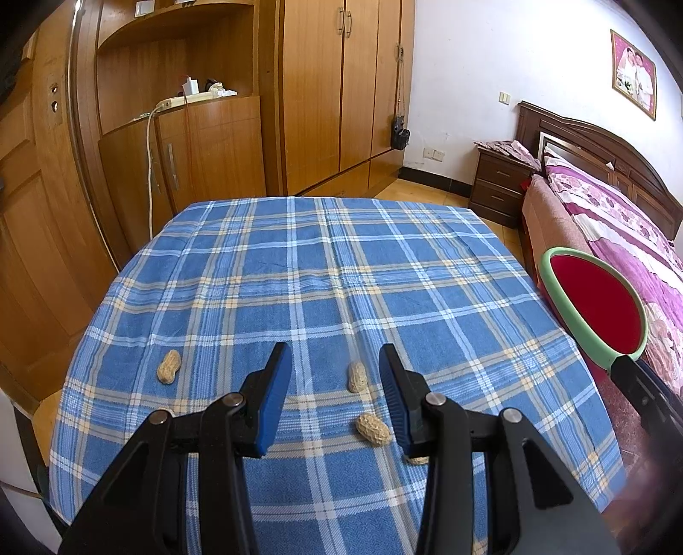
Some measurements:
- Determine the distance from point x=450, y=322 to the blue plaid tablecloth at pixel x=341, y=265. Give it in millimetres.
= 140
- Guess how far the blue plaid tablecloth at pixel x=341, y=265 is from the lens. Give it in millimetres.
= 311
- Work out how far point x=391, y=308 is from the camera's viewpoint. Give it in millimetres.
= 261
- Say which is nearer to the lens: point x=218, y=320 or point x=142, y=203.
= point x=218, y=320
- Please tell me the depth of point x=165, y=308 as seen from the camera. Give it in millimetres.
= 243
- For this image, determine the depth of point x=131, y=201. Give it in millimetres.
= 693
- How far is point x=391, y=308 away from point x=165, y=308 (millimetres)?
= 244
